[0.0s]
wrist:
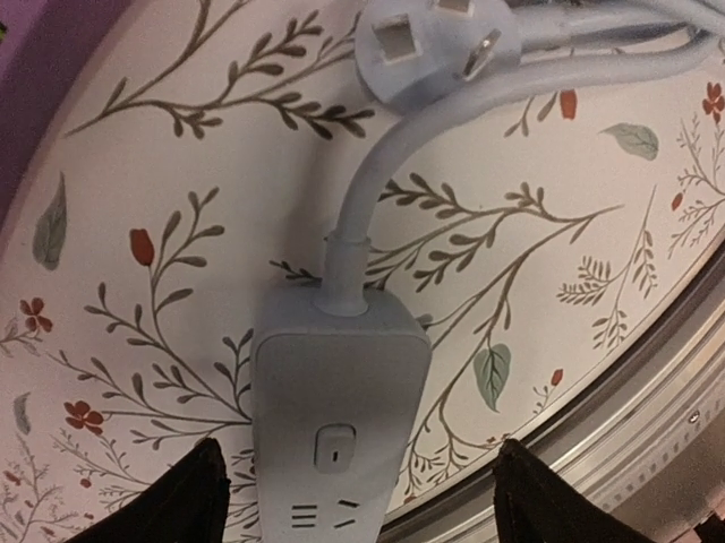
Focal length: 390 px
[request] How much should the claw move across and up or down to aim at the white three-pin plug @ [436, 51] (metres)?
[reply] 0.017 m right, 0.098 m up
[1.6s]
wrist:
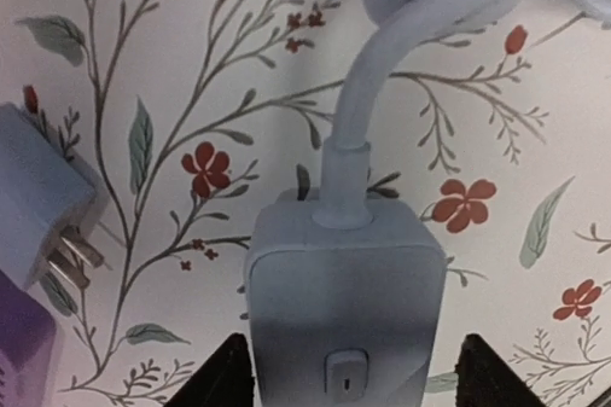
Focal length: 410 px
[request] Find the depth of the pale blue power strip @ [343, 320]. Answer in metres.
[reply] 0.085 m
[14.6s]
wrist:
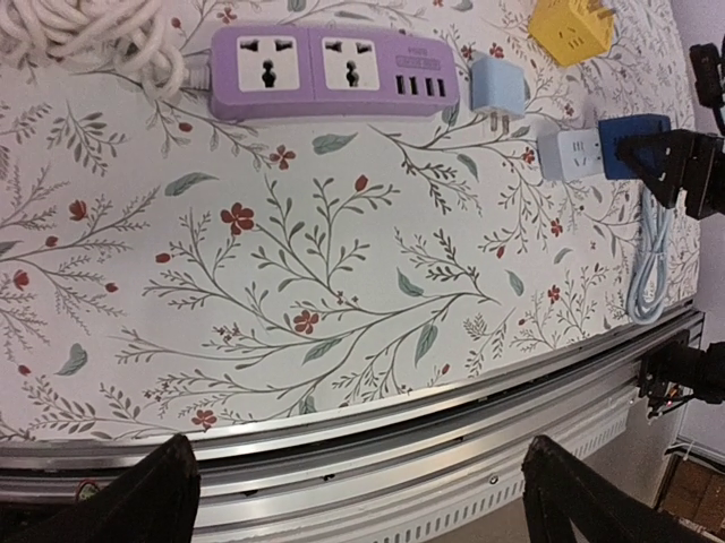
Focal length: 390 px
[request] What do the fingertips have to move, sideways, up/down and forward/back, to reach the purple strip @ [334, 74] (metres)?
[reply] 0.015 m left, 0.101 m up, 0.168 m forward
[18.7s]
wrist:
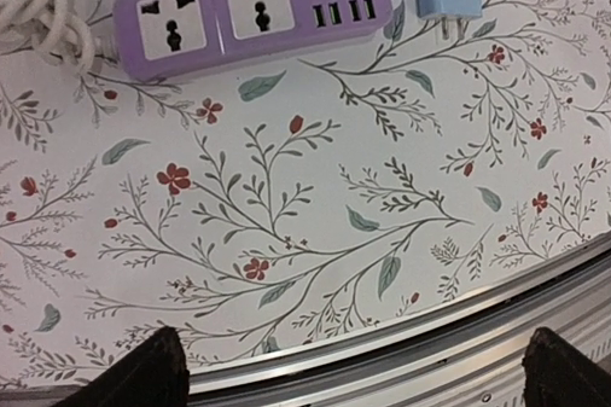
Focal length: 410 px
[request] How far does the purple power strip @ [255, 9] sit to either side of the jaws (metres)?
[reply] 0.054 m left
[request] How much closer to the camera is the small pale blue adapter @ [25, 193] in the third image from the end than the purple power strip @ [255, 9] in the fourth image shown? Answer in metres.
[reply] 0.125 m
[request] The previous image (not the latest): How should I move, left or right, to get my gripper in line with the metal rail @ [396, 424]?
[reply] right
